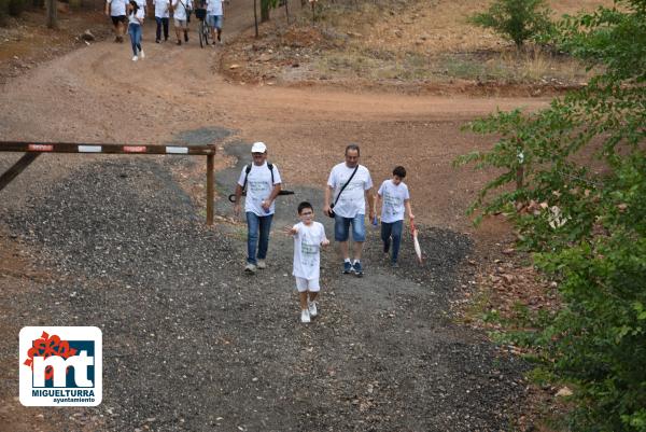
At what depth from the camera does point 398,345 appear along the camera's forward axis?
10719mm

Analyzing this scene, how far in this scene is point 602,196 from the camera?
26.8 ft

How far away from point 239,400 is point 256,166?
3860mm

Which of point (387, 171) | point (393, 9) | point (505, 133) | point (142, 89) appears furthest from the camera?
point (393, 9)

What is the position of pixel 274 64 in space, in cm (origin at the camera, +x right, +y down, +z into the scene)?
(-125, -388, 2372)

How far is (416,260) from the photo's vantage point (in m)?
13.9

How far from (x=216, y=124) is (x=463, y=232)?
6458 millimetres

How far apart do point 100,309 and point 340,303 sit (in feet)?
9.70

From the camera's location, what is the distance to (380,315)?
37.6 feet

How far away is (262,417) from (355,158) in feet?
14.5

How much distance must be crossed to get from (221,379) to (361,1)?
23.0 meters

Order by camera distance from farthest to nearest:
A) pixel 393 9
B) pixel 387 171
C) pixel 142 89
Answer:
pixel 393 9 → pixel 142 89 → pixel 387 171

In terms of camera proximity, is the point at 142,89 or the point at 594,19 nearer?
the point at 594,19

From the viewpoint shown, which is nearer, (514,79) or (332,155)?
(332,155)

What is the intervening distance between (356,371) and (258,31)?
18.9 meters

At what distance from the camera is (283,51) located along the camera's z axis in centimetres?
2450

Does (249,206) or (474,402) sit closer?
(474,402)

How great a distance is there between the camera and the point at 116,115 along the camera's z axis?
19453mm

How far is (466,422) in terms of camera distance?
9344 millimetres

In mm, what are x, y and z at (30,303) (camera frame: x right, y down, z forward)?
(-3235, 965, 10281)

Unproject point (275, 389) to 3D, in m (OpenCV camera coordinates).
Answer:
(-0.48, 1.75, 9.39)

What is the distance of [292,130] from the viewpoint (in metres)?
19.6

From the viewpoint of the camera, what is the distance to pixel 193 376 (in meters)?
9.38
